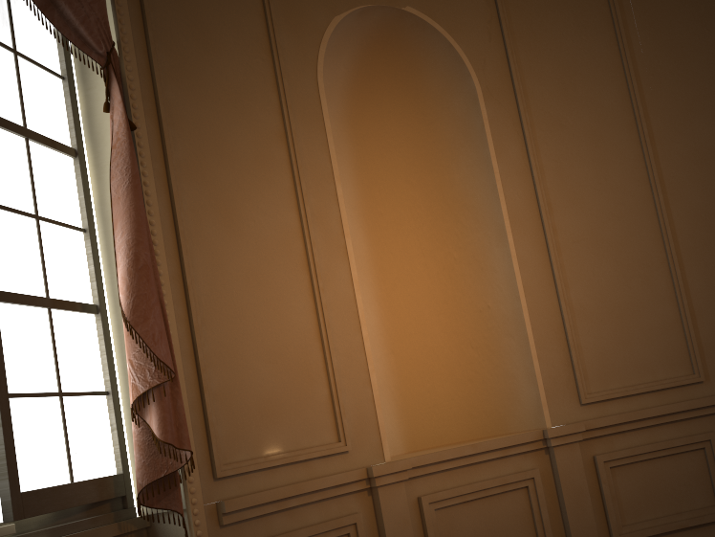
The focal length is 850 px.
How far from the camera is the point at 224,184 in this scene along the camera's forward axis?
3.59 m

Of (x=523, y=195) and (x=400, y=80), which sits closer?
(x=523, y=195)

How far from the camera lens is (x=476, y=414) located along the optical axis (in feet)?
14.6

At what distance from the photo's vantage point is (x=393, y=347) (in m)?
4.46

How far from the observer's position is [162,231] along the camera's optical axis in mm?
3284

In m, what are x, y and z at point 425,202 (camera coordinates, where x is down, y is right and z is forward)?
(-0.36, 0.38, 4.67)

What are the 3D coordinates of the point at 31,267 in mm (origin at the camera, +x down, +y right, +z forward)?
(-1, -1114, 2946)

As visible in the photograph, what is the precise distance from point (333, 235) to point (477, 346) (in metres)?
1.11

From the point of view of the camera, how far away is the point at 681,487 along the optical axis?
4.26m

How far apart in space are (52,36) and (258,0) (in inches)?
39.1

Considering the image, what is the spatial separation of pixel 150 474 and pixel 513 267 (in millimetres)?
2157

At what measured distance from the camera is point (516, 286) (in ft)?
14.2

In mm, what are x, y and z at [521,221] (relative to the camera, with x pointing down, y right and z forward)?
(-243, 854, 4403)

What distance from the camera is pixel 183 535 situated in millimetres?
3100

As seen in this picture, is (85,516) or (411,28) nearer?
(85,516)

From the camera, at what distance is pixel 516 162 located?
14.7 ft

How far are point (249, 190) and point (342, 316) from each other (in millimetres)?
691

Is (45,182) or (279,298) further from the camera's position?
(279,298)

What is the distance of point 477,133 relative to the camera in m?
4.52

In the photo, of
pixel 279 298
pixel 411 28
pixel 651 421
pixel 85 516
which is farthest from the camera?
pixel 411 28

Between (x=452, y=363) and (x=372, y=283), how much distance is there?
1.99ft

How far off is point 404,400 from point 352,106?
1620 millimetres

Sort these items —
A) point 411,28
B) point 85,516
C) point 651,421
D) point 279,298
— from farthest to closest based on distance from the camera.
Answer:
point 411,28 > point 651,421 > point 279,298 > point 85,516
